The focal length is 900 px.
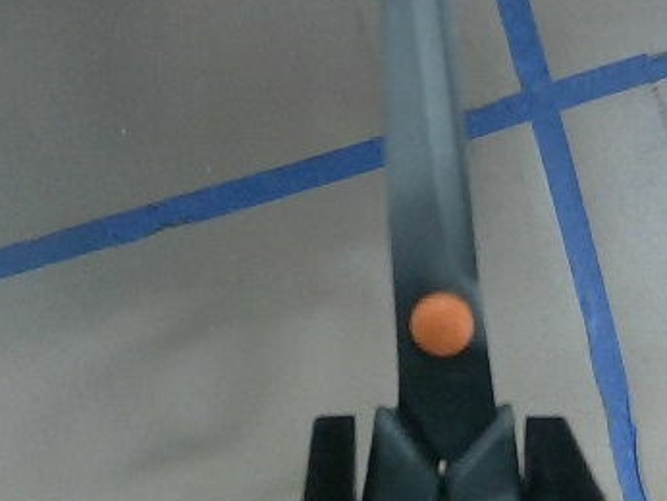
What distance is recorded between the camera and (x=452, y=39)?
0.144 m

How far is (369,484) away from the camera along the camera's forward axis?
14.4cm

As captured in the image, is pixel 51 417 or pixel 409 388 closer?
pixel 409 388

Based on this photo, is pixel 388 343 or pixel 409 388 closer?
pixel 409 388

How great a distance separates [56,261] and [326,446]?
18.1 cm

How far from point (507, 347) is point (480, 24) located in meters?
0.110

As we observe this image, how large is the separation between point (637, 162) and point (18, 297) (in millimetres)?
210

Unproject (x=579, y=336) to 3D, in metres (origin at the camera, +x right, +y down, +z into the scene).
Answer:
(0.085, 0.030, 0.309)

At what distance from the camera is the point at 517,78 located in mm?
290

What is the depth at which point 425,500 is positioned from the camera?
14.4 cm

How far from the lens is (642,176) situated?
29.8 cm

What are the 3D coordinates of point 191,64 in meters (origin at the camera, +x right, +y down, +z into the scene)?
(-0.045, -0.059, 0.288)

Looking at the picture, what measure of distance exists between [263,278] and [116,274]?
48mm

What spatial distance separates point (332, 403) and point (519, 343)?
6.8 centimetres

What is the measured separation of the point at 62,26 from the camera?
11.21 inches

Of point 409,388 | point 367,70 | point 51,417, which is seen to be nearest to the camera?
point 409,388

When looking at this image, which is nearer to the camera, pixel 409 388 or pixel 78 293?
pixel 409 388

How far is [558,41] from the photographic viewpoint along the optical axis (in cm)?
28.8

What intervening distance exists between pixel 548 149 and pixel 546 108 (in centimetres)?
1.3

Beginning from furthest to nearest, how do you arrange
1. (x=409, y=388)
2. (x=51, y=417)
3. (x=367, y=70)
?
(x=51, y=417)
(x=367, y=70)
(x=409, y=388)

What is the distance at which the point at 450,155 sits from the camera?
0.468ft

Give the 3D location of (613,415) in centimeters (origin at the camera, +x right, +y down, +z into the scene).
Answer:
(10.0, 5.9, 31.6)

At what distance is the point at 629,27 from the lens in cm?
28.8
